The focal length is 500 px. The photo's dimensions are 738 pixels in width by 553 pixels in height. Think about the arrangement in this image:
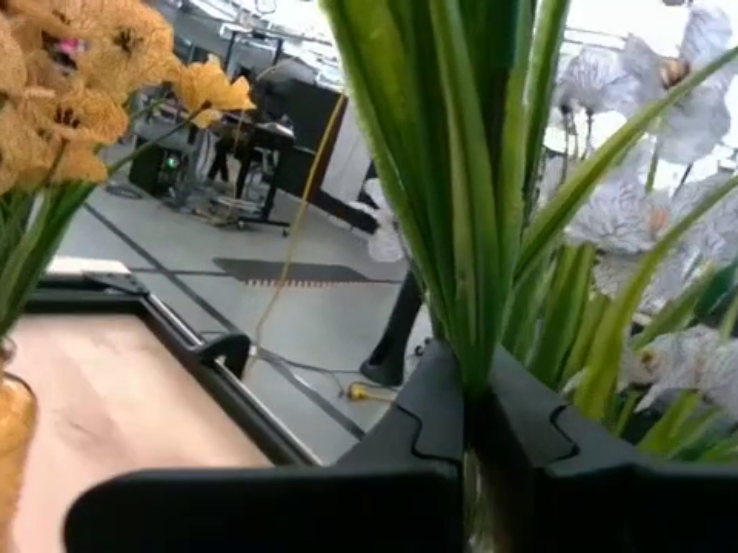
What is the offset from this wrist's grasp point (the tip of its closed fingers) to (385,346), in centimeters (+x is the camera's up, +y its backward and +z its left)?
(-39.0, -279.6, -8.0)

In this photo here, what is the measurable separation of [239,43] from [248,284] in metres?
2.286

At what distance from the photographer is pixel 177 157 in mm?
4401

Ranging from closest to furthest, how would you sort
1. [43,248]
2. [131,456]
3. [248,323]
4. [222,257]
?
1. [43,248]
2. [131,456]
3. [248,323]
4. [222,257]

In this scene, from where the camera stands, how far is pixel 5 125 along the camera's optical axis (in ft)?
0.642

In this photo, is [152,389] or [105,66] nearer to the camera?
[105,66]

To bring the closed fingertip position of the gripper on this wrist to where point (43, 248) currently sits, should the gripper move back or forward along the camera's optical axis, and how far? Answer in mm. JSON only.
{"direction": "forward", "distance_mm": 145}

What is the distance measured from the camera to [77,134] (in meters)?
0.198

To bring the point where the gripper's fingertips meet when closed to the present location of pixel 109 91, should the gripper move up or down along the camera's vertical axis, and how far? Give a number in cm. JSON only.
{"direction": "up", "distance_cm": 9.5}

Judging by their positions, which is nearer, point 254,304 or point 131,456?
point 131,456

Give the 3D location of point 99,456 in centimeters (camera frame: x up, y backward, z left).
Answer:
(-14.1, -40.4, 20.8)

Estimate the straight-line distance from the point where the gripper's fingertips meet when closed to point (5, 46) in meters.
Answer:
0.211

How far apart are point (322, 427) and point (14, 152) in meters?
2.112

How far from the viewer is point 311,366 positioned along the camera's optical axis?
8.692 ft

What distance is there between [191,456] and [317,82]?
4087 millimetres

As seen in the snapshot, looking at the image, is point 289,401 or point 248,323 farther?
point 248,323

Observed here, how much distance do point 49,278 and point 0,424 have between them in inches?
15.56

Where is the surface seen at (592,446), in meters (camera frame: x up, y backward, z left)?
(-0.021, -0.059, -0.028)

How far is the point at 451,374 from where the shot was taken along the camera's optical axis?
0.084 metres

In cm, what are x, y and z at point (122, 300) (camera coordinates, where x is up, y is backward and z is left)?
(-2.9, -62.2, 29.3)

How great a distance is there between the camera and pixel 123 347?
0.569 metres

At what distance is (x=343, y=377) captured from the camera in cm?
268.2

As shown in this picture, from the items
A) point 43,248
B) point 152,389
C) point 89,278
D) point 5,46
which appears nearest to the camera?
point 5,46

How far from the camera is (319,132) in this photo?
4.090 metres

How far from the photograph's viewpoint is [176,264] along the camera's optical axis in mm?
3206

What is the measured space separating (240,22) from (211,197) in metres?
1.531

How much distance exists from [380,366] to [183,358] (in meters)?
2.377
